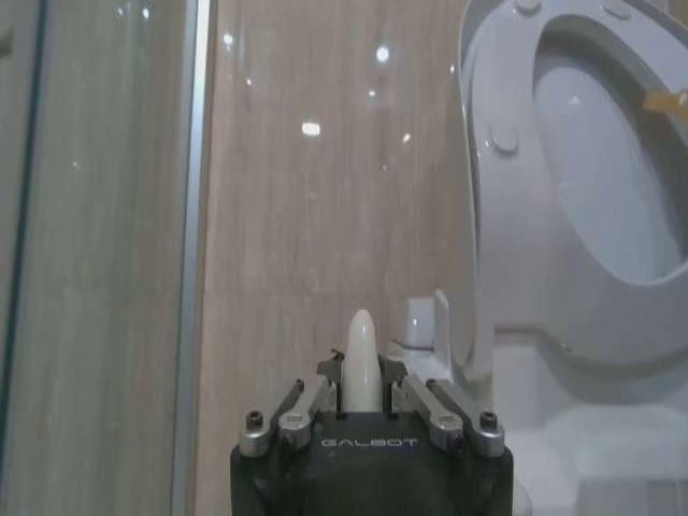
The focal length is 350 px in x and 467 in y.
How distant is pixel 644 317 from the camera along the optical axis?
354mm

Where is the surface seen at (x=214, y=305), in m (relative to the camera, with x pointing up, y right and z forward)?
(-0.059, -0.249, 0.661)

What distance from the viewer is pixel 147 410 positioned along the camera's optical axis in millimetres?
590

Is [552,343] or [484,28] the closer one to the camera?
[552,343]

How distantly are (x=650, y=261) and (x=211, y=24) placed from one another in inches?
31.56

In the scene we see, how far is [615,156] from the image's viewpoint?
44.2 cm

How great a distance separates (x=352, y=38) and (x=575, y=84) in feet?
1.508

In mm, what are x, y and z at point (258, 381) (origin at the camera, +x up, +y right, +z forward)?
(-162, -163, 648)

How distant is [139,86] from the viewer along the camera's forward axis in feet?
2.256

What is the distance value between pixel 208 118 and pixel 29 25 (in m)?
0.362

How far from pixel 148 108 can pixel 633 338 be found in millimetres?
809

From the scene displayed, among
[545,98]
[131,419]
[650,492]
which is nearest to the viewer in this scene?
[650,492]

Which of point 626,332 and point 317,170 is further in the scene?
point 317,170

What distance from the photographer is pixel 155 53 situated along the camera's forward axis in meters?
0.701

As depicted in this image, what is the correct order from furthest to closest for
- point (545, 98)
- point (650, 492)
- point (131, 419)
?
point (131, 419) > point (545, 98) > point (650, 492)

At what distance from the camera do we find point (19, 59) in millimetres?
659

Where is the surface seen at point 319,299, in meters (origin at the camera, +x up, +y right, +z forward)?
(-0.050, -0.051, 0.671)

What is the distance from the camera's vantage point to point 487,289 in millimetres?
350

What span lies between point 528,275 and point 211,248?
552 millimetres

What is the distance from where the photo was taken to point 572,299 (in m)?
0.351

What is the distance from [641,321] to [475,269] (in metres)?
0.177

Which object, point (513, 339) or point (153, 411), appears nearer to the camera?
point (513, 339)

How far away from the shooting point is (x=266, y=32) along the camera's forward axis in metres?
0.752
